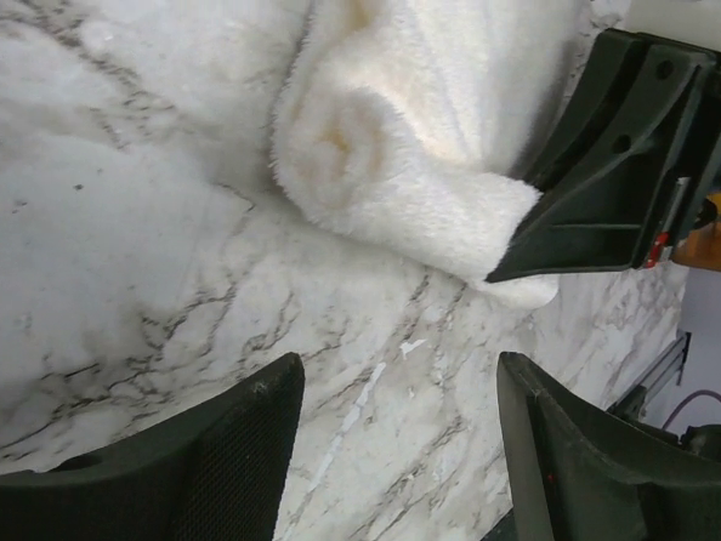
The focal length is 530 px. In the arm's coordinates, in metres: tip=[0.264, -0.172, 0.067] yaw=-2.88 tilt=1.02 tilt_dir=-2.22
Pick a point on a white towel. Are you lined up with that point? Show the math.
White towel: at (418, 106)
Where the gripper would land if it went straight down: (271, 318)
Gap right in the image ~ 0.045 m
Gap up in the image ~ 0.070 m
Image right, in the arm's axes = (cos(yaw), sin(yaw)) = (cos(-2.88), sin(-2.88)) = (-0.966, -0.259)
Image up, in the arm's axes = (-sin(yaw), cos(yaw)) = (0.259, -0.966)
Move = gap right * image right + gap up * image up = 0.045 * (-0.966, -0.259) + 0.070 * (0.259, -0.966) = (-0.025, -0.079) m
Target = tip + move = (0.264, -0.172) + (-0.025, -0.079) = (0.239, -0.251) m
Length of the move = sqrt((-0.025)**2 + (-0.079)**2) = 0.083 m
Lined up (within 0.02 m)? 0.083 >= 0.02, so no
